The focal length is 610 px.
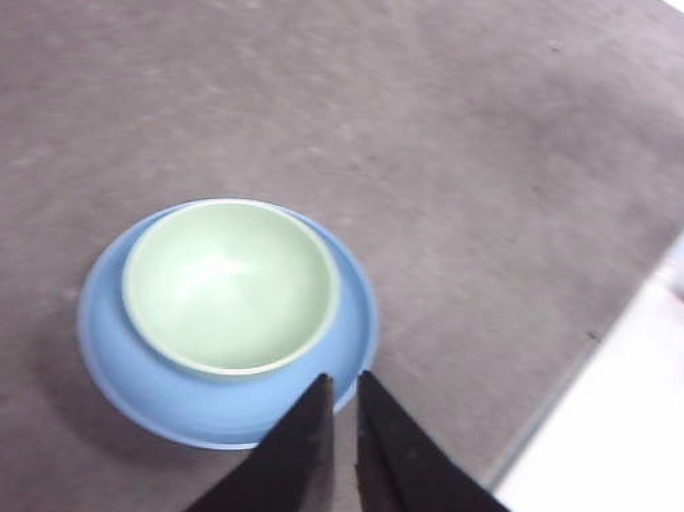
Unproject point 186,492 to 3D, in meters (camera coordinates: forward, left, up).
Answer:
(0.373, 0.094, -0.143)

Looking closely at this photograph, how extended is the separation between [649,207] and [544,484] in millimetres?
331

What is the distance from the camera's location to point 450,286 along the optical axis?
505 millimetres

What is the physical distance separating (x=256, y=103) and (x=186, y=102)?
0.07 metres

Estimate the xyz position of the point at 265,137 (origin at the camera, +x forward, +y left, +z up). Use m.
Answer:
(0.565, 0.071, 0.111)

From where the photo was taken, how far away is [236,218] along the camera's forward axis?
17.50 inches

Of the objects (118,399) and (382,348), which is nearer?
(118,399)

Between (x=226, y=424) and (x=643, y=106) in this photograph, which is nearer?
(x=226, y=424)

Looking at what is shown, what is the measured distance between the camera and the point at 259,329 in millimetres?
433

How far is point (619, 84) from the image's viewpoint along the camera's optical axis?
0.74 meters

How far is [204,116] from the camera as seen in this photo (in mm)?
565

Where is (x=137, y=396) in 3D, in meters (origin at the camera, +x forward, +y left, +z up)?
(0.381, 0.127, -0.087)

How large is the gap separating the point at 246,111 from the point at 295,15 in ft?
0.58

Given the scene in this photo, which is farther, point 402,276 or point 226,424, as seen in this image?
point 402,276

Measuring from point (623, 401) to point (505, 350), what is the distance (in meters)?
0.10

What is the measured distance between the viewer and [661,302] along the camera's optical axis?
0.54 m

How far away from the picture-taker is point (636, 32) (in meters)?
0.82

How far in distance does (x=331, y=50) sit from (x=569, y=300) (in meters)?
0.37

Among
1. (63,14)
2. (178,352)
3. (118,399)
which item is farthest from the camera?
(63,14)

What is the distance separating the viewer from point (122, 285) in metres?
0.41

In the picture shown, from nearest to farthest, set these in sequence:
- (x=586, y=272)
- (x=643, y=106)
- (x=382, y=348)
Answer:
(x=382, y=348)
(x=586, y=272)
(x=643, y=106)

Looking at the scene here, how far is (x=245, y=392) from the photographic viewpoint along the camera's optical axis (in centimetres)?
40.1

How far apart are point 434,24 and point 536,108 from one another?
169 millimetres
